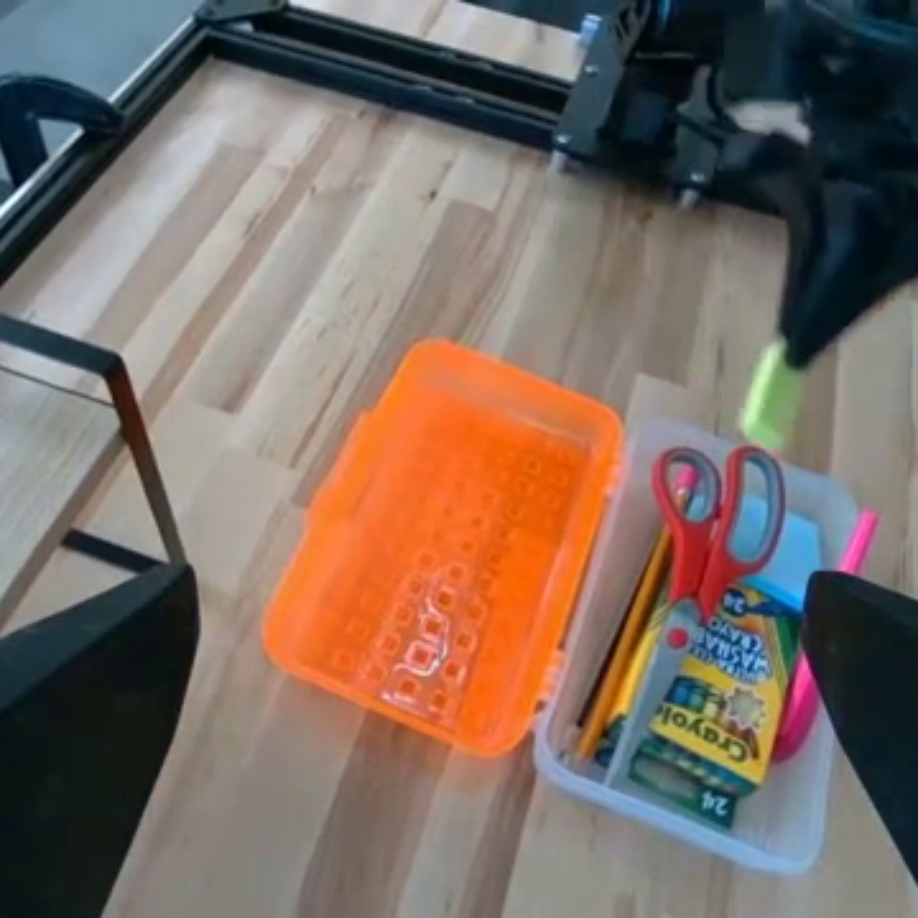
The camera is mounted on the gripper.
If a vertical line through the gripper splits the frame and I delete the piece lacking the yellow-green crayon pack at pixel column 702, row 761, is it the right or left piece that gets deleted?
Left

Reading the picture downward from its upper edge, which comes last, the yellow-green crayon pack at pixel column 702, row 761 or the red-handled scissors at pixel column 702, row 521?
The yellow-green crayon pack

